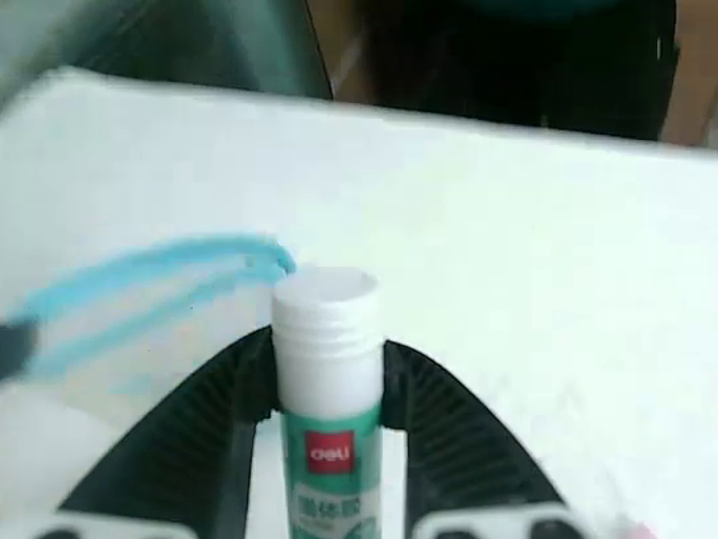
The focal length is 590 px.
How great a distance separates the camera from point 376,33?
5.214 feet

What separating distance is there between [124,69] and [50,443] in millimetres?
657

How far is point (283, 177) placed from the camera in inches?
22.76

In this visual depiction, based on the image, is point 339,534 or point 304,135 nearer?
point 339,534

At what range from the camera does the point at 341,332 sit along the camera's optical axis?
0.12 m

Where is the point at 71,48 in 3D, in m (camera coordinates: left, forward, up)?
(0.403, 0.834, 0.311)

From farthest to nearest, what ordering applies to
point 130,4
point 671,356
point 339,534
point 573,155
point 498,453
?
1. point 130,4
2. point 573,155
3. point 671,356
4. point 339,534
5. point 498,453

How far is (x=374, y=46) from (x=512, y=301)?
51.27 inches

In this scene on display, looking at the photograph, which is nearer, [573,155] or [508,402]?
[508,402]

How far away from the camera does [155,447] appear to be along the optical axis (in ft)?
0.31

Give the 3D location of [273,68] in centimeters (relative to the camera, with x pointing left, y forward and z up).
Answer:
(17.8, 124.5, 42.2)

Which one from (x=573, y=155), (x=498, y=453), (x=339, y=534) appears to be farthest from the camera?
(x=573, y=155)

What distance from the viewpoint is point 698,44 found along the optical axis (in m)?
1.17

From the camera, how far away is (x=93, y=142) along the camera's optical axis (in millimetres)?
672

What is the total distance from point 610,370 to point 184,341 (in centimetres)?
32.1

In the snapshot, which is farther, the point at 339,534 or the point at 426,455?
the point at 339,534

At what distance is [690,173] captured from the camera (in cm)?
48.8

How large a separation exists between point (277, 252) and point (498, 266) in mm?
188

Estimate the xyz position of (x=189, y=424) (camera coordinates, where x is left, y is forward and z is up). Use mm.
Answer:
(29, 101, -26)

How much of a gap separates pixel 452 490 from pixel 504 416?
12.91 inches

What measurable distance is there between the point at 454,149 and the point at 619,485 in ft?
1.04

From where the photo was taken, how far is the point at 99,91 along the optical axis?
730mm

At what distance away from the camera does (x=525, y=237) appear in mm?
482
